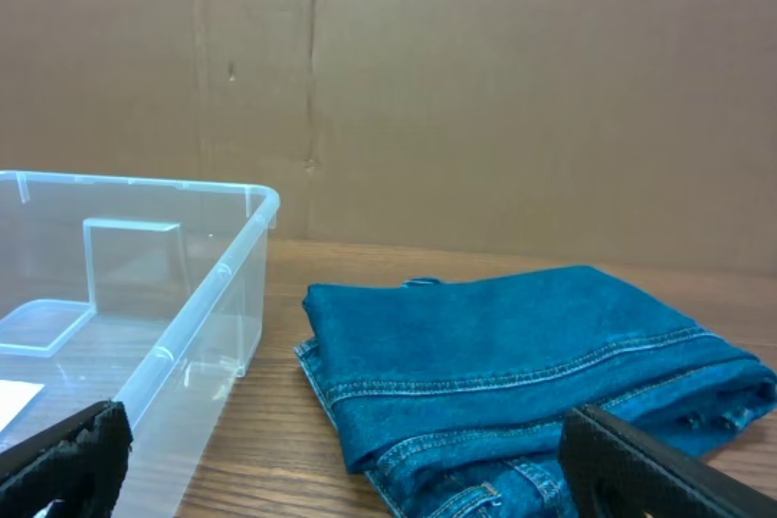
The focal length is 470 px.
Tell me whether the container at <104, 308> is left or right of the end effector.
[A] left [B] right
A

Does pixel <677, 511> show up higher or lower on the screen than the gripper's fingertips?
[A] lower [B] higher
A

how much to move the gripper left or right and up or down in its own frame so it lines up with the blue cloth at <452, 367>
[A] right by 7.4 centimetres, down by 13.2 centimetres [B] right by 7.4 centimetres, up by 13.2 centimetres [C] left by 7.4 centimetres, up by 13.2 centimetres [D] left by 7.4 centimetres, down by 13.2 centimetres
A

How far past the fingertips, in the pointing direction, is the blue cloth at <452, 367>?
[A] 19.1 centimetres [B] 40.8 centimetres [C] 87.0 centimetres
A

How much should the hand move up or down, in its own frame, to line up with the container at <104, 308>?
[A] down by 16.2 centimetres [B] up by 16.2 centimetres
A

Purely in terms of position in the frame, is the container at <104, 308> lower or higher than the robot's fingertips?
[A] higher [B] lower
A

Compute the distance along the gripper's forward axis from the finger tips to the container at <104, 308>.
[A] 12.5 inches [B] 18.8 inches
A

